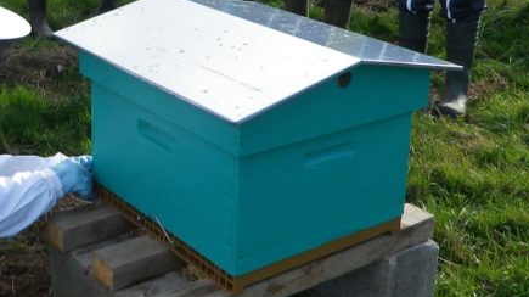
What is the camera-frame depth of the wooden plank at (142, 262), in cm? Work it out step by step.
Edge pixels: (92, 275), (169, 248)
Actual span across the view ≈ 20.3 cm
Span in pixels = √((169 − 92)² + (275 − 248)²) = 82 px
Focal length ≈ 840 px
Depth = focal length × actual span ÷ span in pixels = 840 × 20.3 ÷ 82 = 208.0 cm
